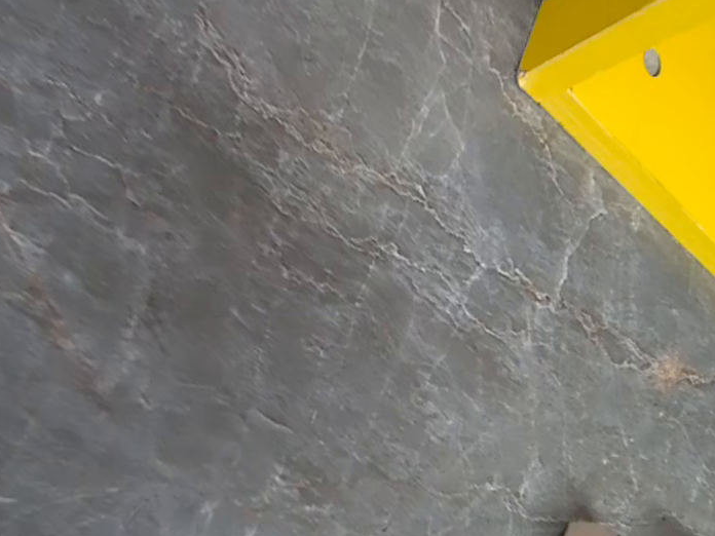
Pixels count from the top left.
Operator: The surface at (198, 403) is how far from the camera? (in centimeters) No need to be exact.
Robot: About 16 cm.
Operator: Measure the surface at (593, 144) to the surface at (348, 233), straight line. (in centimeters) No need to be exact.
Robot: About 10 cm.
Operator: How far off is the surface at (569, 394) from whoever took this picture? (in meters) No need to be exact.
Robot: About 0.23 m.
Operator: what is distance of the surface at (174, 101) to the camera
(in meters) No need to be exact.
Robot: About 0.17 m.
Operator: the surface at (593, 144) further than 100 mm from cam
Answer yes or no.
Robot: Yes.
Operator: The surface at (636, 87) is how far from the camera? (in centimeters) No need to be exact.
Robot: About 25 cm.
